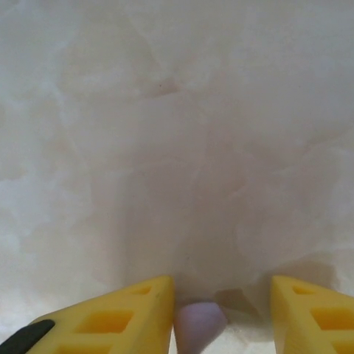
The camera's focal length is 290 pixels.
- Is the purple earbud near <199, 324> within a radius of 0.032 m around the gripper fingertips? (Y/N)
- Y
